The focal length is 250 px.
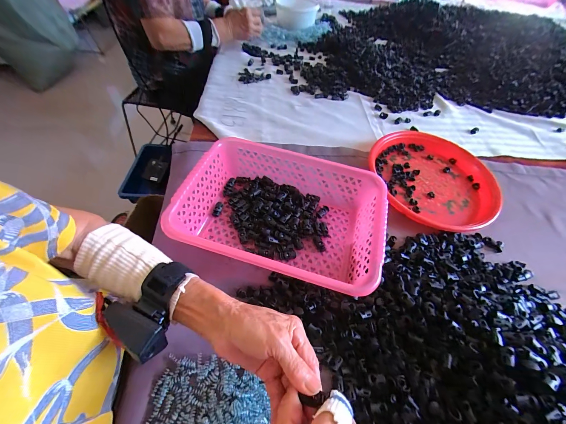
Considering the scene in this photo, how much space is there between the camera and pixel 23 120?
59.50 inches

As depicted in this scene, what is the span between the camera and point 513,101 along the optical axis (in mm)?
691

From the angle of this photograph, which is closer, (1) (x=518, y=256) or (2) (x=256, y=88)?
(1) (x=518, y=256)

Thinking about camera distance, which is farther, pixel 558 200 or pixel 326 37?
pixel 326 37

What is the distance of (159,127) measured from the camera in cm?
97.6

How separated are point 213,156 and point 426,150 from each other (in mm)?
475

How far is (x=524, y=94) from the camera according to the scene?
2.270ft

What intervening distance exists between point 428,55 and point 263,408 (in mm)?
1063

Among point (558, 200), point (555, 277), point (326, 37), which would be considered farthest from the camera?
point (326, 37)

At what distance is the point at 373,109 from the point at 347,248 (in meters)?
0.447

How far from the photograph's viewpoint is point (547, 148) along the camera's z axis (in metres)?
0.610

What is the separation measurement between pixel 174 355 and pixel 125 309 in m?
0.100

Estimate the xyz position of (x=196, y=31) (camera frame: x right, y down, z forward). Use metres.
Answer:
(-0.253, -0.527, 0.716)

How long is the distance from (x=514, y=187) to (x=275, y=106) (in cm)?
57.5

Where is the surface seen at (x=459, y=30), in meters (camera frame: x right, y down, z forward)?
(0.620, -0.638, 0.861)

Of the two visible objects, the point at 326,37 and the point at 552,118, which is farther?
the point at 326,37

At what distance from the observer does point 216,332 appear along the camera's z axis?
0.243 metres

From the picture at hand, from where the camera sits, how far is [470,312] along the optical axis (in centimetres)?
30.8

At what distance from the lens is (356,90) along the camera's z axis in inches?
27.82

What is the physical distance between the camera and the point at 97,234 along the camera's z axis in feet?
0.901

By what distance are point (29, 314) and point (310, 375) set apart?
0.236m

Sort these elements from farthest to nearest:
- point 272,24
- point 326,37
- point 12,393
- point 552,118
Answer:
1. point 272,24
2. point 326,37
3. point 552,118
4. point 12,393

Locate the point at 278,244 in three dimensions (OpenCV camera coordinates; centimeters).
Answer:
(-0.8, 5.3, 40.3)
